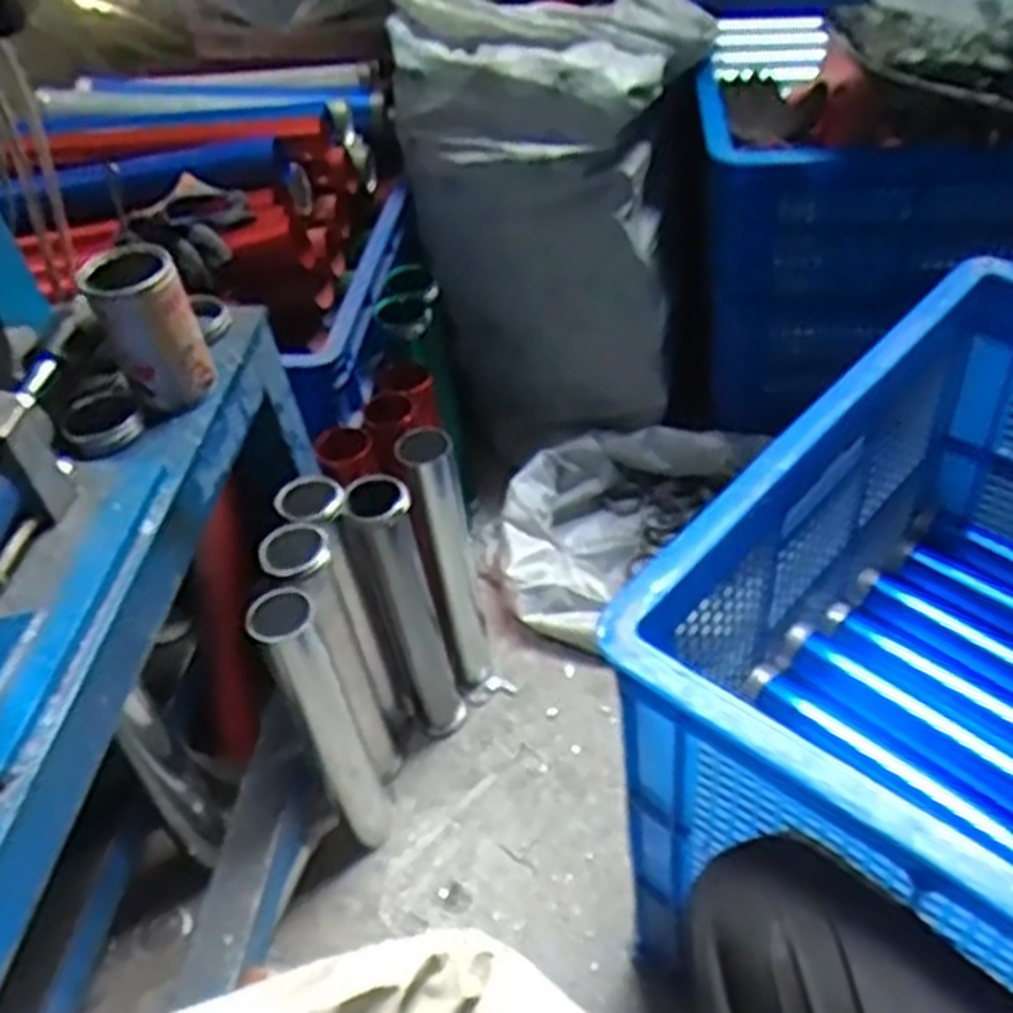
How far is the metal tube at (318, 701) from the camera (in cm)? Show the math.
Endpoints: (264, 592), (386, 837)
Real span ≈ 26.1 cm
Span in the image = sqrt((386 - 264)^2 + (837 - 592)^2) = 274 px
Focal length ≈ 1000 px
Depth = focal length * real span / span in the image = 1000 * 26.1 / 274 = 95.3 cm
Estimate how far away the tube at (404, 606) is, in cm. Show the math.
Endpoints: (368, 476), (438, 737)
Real span ≈ 28.3 cm
Span in the image = sqrt((438 - 368)^2 + (737 - 476)^2) = 270 px
Depth = focal length * real span / span in the image = 1000 * 28.3 / 270 = 104.8 cm
